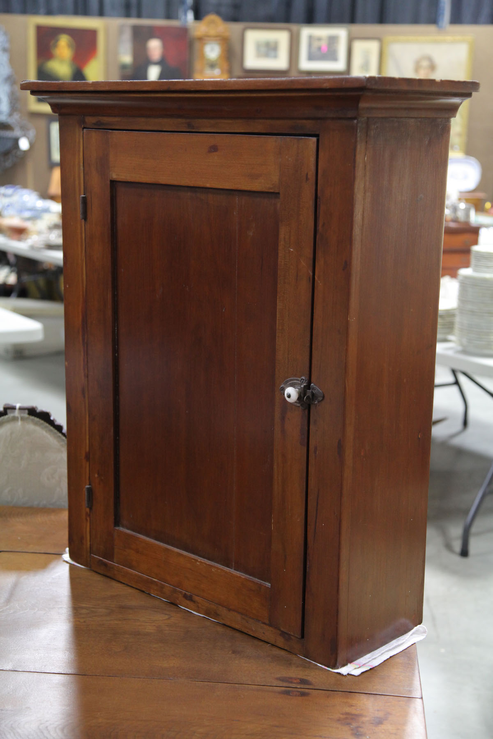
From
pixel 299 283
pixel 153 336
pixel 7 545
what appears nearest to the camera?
pixel 299 283

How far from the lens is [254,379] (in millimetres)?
1236

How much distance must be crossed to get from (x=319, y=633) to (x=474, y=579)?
6.27ft

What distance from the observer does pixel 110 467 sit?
1436 millimetres

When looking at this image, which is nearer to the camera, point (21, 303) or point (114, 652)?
point (114, 652)

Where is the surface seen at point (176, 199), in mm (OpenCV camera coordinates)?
(-110, -265, 1276)

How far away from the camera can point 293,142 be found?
1.11 meters

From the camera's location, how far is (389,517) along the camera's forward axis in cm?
125

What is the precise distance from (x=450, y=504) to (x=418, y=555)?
92.6 inches

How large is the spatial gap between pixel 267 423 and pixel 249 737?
431 mm

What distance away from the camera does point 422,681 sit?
7.68 ft

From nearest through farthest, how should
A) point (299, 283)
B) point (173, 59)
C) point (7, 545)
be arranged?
point (299, 283)
point (7, 545)
point (173, 59)

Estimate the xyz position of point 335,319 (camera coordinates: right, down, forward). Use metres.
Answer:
(0.12, -0.07, 1.11)

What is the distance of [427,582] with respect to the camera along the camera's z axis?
2936 millimetres

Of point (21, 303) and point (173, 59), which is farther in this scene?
point (173, 59)

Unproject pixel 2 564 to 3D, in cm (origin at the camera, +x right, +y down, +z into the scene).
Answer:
(-45, 36, 151)

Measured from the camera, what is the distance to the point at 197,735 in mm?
1066

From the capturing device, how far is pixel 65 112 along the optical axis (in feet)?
4.46

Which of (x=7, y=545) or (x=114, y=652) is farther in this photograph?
(x=7, y=545)

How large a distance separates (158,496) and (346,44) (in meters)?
7.51

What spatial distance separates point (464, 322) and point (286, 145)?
90.4 inches

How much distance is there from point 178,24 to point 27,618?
7690mm

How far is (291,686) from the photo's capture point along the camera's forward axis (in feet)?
3.83
